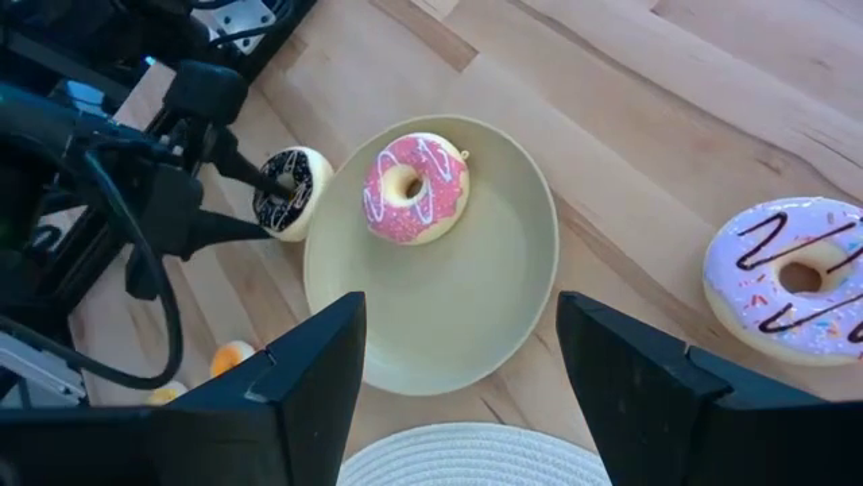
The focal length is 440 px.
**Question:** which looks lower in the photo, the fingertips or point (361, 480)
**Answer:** Point (361, 480)

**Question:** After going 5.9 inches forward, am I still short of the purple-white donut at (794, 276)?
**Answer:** No

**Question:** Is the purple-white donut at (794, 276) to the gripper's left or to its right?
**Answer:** Right

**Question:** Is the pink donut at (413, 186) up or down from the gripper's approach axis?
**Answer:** Down

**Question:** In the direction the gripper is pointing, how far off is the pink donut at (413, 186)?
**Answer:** About 22.4 centimetres

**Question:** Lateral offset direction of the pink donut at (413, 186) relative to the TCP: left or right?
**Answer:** Left

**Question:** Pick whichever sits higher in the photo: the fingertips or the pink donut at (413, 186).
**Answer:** The pink donut at (413, 186)

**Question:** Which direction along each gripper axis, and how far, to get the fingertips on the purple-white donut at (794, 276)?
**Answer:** 17.5 centimetres right, 3.9 centimetres down and 10.5 centimetres forward

